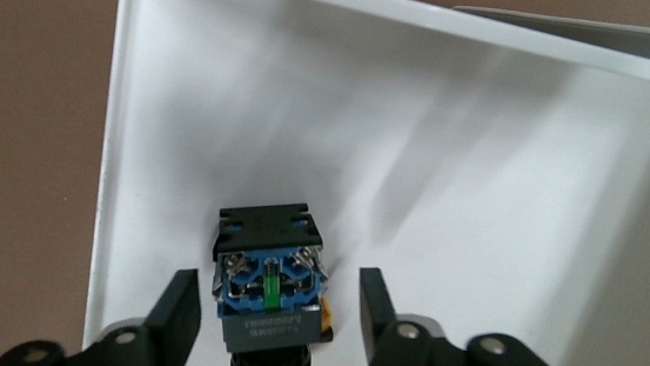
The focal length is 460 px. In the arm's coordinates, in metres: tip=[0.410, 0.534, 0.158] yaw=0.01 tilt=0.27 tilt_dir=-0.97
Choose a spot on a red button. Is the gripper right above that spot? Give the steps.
Red button: pixel (269, 311)
Where the gripper would land: (278, 288)
Offset right in the image ≈ -0.004 m
Offset up in the image ≈ 0.004 m
Image right, in the arm's axes = (cos(yaw), sin(yaw)) = (cos(0.01), sin(0.01)) = (1.000, 0.010)
Image up, in the arm's axes = (-sin(yaw), cos(yaw)) = (-0.010, 1.000)
Move = offset right × image right + offset up × image up = -0.004 × (1.000, 0.010) + 0.004 × (-0.010, 1.000) = (-0.004, 0.004) m
New position = tip + move = (0.410, 0.534) + (-0.004, 0.004) = (0.406, 0.538) m
Distance to move = √((-0.004)² + 0.004²) = 0.006 m
Lined up (within 0.02 m)? 0.006 < 0.02, so yes
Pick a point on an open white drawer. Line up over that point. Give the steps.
Open white drawer: pixel (281, 108)
Where the gripper would land: (278, 288)
Offset right in the image ≈ 0.005 m
Offset up in the image ≈ 0.063 m
Image right, in the arm's axes = (cos(yaw), sin(yaw)) = (cos(0.01), sin(0.01)) = (1.000, 0.010)
Image up, in the arm's axes = (-sin(yaw), cos(yaw)) = (-0.010, 1.000)
Move = offset right × image right + offset up × image up = 0.005 × (1.000, 0.010) + 0.063 × (-0.010, 1.000) = (0.004, 0.063) m
New position = tip + move = (0.410, 0.534) + (0.004, 0.063) = (0.414, 0.597) m
Distance to move = √(0.004² + 0.063²) = 0.063 m
Lined up already (within 0.02 m)? 0.063 ≥ 0.02, so no
